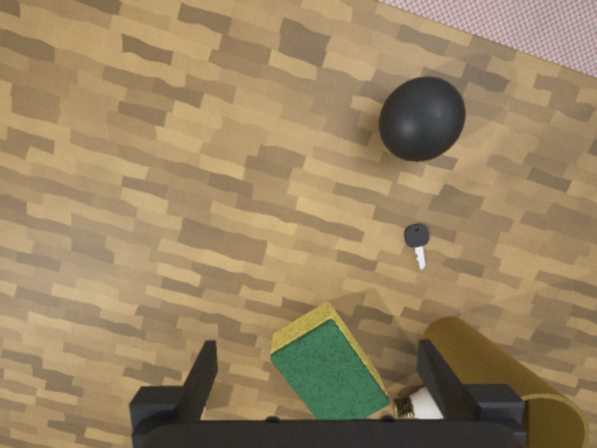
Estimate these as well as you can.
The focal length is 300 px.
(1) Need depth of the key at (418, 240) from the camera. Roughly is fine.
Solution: 257 millimetres.
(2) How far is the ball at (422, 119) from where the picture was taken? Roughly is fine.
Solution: 186 millimetres.
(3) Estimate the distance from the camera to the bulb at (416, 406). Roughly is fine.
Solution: 272 millimetres.
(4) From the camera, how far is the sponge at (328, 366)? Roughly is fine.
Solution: 246 millimetres.
